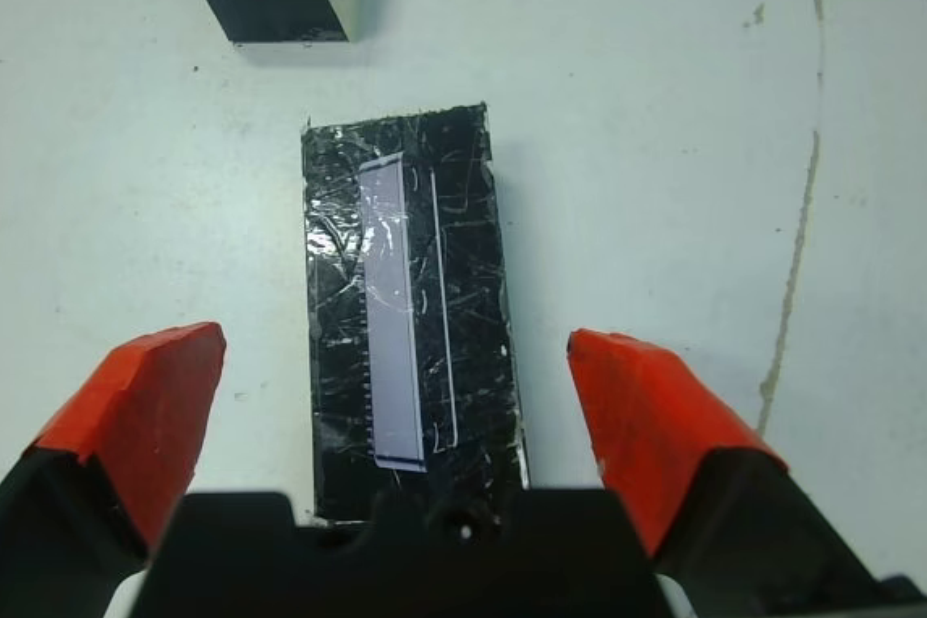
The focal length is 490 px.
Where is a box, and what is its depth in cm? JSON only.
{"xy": [261, 8], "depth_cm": 16.8}
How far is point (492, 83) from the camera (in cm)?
16.8
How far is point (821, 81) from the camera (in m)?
0.157
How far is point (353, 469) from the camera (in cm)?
13.1
